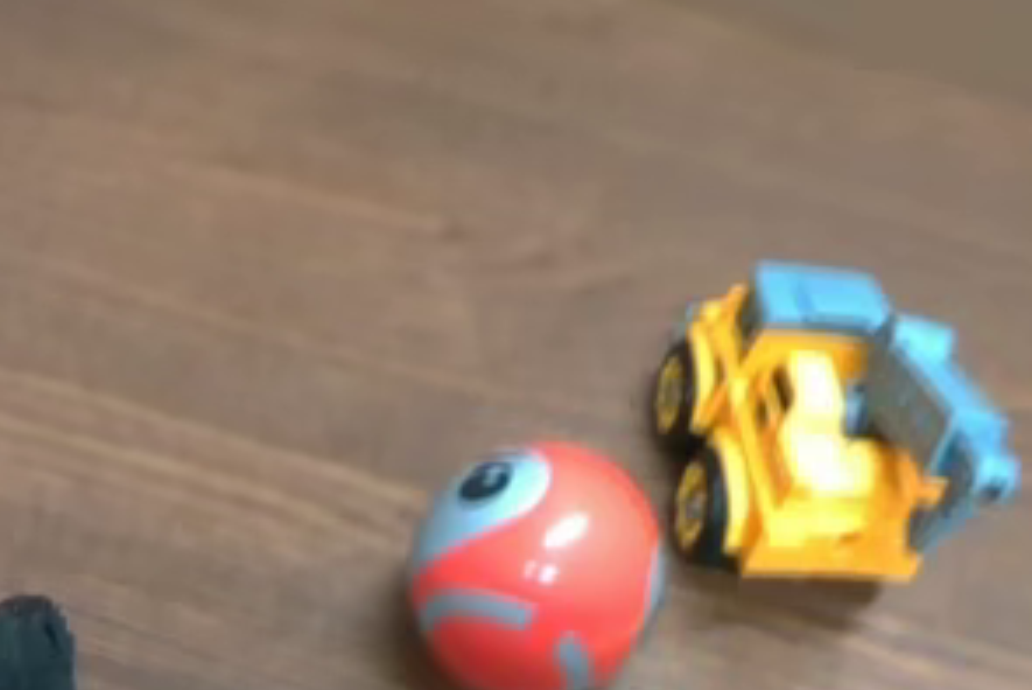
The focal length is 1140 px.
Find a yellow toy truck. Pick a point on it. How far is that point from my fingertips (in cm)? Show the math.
Where the fingertips would meet: at (625, 658), depth ≈ 9.5 cm
Yellow toy truck: at (827, 425), depth ≈ 28.8 cm
Ahead = object depth − fingertip depth = 28.8 − 9.5 = 19.3 cm
Right of the fingertips ≈ 4.9 cm
Down from the fingertips ≈ 0.9 cm
Straight-line distance = √(ahead² + right² + down²) = √(19.3² + 4.9² + 0.9²) = 19.9 cm
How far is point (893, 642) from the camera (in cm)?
31.3
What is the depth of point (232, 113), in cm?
42.9
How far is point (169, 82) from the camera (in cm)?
43.5
